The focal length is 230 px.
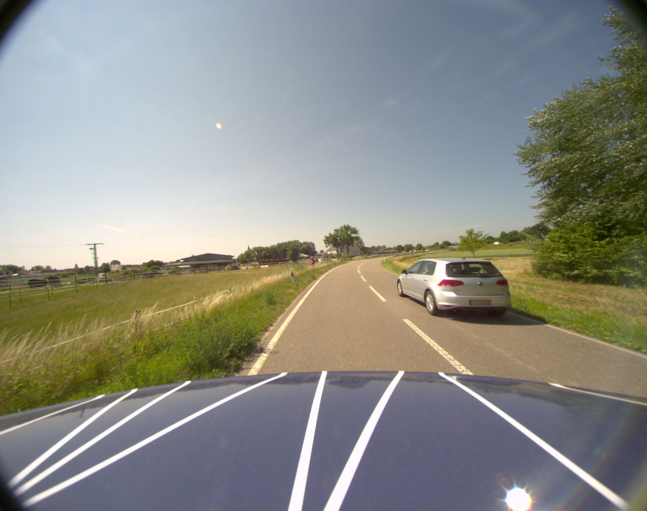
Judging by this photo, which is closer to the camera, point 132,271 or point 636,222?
point 636,222

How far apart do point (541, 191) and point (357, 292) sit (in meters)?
15.1

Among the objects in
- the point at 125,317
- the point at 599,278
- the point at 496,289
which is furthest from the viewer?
the point at 599,278

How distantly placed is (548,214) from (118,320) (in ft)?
84.7

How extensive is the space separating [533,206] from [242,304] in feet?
63.9

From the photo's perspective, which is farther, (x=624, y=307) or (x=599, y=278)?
(x=599, y=278)

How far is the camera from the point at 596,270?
1262 cm

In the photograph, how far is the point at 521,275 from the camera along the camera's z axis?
3.45m

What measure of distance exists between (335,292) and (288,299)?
7.40ft

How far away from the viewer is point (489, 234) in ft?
147

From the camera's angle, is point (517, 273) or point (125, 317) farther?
point (125, 317)

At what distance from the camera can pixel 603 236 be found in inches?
513

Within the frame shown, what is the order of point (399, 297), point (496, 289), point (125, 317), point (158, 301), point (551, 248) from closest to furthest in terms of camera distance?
1. point (496, 289)
2. point (399, 297)
3. point (125, 317)
4. point (551, 248)
5. point (158, 301)

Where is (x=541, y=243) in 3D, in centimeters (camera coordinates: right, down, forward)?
(1479, -96, 1551)

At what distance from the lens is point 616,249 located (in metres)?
11.0

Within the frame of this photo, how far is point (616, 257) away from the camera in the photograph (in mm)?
11924

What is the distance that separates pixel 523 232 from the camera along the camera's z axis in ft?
58.9

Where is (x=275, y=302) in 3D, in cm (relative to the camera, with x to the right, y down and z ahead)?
(-158, 142, 734)

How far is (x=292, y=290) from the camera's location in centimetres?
1088

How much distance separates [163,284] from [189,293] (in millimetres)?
17921

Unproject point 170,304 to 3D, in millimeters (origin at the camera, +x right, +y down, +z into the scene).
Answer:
(-10272, 3065, 15172)

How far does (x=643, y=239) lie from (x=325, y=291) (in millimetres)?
15528

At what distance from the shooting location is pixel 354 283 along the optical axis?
1331cm
